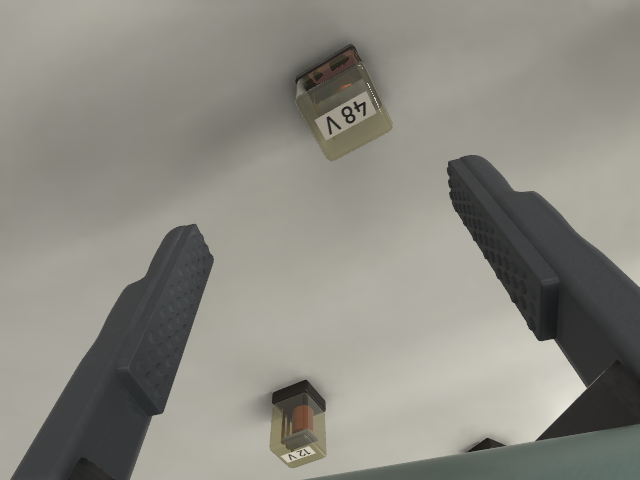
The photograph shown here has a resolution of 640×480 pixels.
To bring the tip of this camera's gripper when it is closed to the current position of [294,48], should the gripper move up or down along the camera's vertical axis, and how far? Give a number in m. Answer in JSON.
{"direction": "up", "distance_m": 0.094}

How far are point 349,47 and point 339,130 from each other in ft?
0.17

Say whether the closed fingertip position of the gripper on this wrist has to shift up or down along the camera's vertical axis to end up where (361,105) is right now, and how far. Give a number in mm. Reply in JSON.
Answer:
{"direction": "up", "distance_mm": 51}

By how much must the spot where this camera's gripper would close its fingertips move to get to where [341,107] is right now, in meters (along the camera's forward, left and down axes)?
(0.051, -0.009, -0.051)

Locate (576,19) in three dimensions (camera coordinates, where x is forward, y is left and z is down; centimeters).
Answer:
(21.8, -13.5, -11.6)

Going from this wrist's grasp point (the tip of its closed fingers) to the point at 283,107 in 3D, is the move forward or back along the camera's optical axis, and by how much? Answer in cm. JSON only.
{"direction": "forward", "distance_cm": 10.4}

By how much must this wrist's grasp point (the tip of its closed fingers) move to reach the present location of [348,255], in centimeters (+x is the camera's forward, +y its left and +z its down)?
(16.0, -1.9, 2.0)

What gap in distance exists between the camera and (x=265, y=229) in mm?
281

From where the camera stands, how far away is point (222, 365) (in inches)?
13.82

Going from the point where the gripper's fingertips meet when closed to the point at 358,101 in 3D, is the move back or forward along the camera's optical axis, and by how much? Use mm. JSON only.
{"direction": "forward", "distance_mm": 50}

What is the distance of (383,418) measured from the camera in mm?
396

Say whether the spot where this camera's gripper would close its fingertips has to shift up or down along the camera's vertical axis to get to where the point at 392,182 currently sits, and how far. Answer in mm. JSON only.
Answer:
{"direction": "up", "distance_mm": 28}

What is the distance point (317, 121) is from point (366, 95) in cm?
2.4

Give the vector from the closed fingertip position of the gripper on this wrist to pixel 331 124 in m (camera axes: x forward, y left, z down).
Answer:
(0.055, -0.004, -0.044)

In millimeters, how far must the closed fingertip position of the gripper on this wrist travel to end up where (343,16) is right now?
134

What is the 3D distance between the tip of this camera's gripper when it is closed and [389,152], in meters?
0.14

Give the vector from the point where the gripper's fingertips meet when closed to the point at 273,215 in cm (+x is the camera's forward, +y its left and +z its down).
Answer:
(14.1, 3.2, -0.8)

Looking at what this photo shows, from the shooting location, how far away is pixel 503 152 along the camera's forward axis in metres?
0.26

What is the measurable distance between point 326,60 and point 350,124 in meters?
0.05

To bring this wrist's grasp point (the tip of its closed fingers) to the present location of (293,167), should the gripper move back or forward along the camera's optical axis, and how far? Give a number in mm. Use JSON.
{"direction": "forward", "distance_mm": 123}
